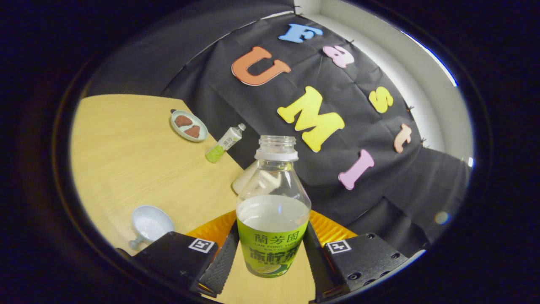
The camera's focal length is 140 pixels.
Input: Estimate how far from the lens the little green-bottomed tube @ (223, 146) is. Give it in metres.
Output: around 0.480 metres
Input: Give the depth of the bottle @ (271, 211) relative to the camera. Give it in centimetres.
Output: around 8.6 centimetres
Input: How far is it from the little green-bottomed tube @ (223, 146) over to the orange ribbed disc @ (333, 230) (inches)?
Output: around 18.6 inches
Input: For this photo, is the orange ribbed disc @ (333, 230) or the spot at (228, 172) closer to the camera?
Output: the orange ribbed disc @ (333, 230)
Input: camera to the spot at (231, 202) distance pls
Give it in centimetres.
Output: around 44.2 centimetres
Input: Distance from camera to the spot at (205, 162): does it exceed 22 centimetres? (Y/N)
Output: Y
